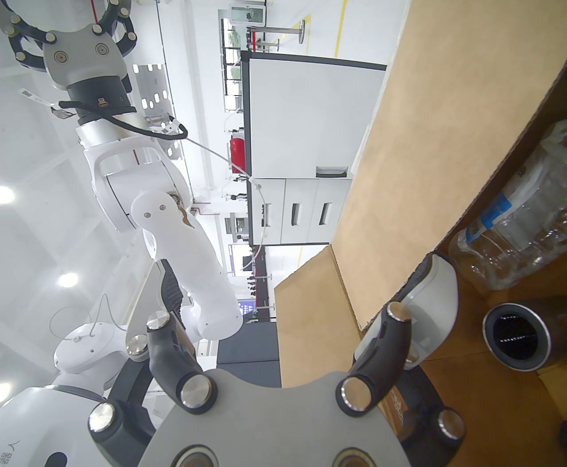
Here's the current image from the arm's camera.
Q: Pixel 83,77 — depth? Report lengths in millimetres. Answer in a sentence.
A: Pixel 83,77 sits about 197 mm away.
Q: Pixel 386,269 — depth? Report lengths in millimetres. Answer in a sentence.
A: Pixel 386,269 sits about 164 mm away.
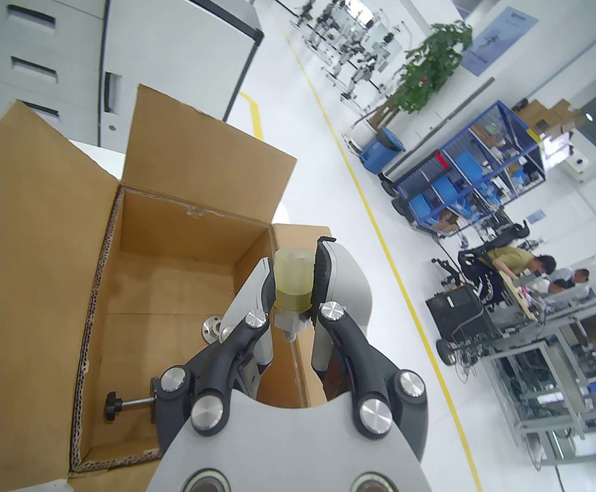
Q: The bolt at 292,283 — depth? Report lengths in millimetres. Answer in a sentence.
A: The bolt at 292,283 sits about 112 mm away.
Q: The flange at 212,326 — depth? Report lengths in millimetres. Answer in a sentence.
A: The flange at 212,326 sits about 414 mm away.
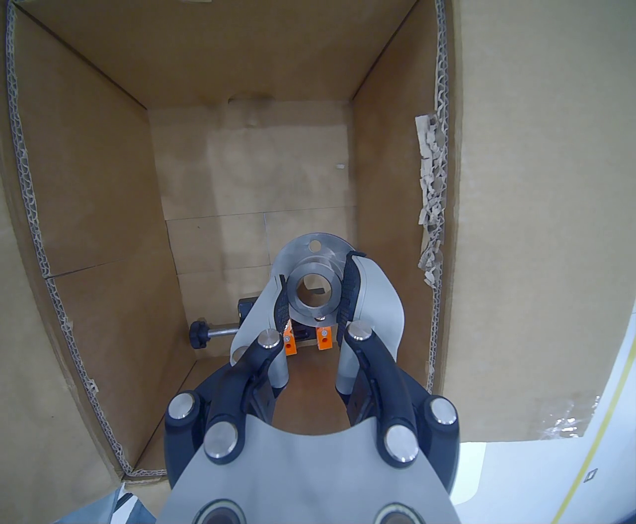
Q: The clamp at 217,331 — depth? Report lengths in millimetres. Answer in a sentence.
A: The clamp at 217,331 sits about 284 mm away.
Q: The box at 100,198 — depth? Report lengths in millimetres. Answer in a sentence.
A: The box at 100,198 sits about 170 mm away.
